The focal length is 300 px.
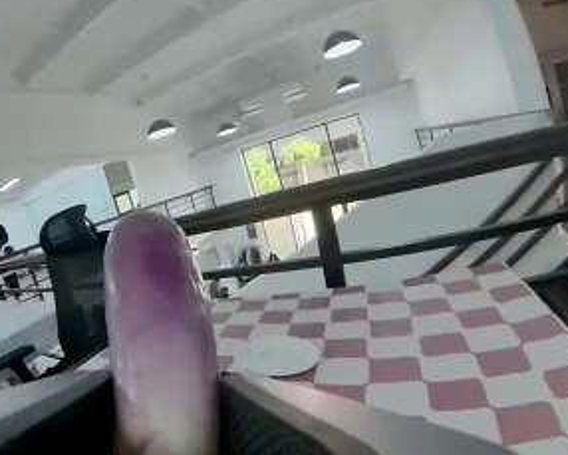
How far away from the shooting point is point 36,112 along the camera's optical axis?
142.46 inches

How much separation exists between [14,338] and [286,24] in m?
5.821

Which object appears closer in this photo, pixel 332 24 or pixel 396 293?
pixel 396 293

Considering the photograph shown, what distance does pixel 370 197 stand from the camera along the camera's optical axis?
89.1cm

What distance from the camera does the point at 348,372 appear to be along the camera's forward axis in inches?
20.97

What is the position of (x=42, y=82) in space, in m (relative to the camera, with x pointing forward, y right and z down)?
(3.549, -3.704, -2.498)

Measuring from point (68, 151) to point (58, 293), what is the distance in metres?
4.429

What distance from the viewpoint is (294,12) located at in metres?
4.663

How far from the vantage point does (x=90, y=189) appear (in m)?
4.917

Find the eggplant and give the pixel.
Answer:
[159, 390]

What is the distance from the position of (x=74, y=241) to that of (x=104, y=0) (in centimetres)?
359.7

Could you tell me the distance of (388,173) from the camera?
2.815ft

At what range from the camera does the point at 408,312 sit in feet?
2.229

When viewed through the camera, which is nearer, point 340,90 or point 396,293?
point 396,293

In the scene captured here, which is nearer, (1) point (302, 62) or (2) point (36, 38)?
(2) point (36, 38)

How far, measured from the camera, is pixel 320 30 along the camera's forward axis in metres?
5.287

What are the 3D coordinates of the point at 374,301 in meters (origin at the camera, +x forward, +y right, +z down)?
(0.764, 0.225, 0.175)

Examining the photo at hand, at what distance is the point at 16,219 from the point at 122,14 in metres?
4.110
